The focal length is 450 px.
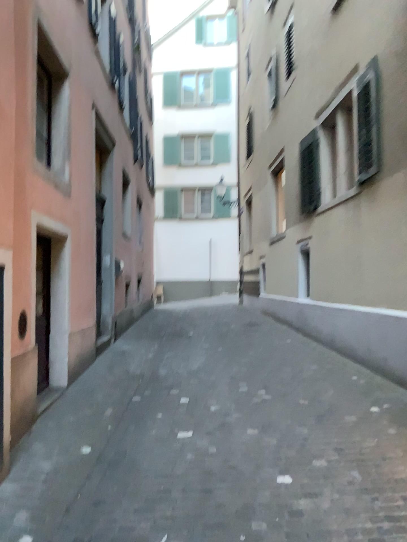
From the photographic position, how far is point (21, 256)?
10.4 ft

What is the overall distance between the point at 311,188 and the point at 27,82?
2212mm

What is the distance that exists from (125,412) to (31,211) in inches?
78.5

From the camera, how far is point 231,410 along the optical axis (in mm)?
4141

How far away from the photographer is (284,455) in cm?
319

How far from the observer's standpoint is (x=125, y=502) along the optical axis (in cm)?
262

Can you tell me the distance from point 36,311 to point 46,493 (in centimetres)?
190

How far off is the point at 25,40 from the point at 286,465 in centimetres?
352

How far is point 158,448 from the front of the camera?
3352 millimetres

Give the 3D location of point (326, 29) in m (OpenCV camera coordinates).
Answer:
(0.78, -1.48, 2.83)

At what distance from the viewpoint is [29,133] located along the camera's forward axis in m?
3.34

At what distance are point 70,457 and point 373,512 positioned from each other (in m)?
2.01

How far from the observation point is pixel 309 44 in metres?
3.00

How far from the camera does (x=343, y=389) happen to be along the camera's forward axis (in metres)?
4.68

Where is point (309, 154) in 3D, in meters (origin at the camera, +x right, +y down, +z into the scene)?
(0.77, -0.79, 3.23)

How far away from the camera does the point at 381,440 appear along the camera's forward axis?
344cm

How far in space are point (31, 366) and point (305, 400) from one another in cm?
254

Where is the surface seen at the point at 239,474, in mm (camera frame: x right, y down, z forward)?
(239, 1357, 2922)
